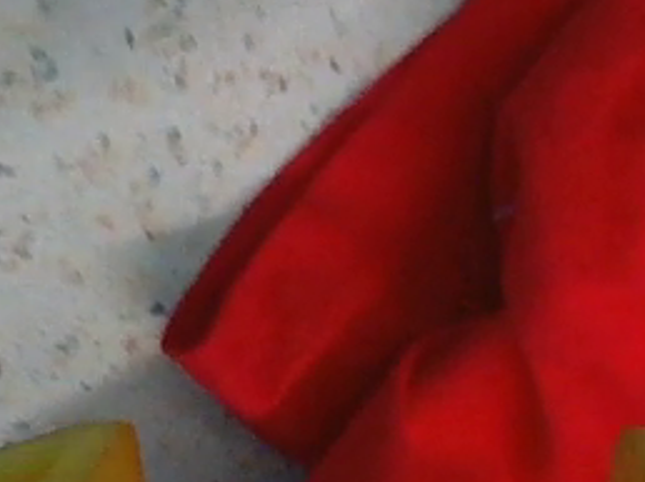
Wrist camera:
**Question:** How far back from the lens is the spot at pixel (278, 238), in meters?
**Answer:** 0.171 m

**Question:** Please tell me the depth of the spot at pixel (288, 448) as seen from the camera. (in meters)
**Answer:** 0.173 m

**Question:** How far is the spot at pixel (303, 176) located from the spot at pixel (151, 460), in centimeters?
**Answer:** 5.5 cm

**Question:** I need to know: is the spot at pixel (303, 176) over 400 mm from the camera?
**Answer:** no

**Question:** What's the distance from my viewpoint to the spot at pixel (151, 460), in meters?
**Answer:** 0.172 m

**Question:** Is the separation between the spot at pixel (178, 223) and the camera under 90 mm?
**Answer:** no

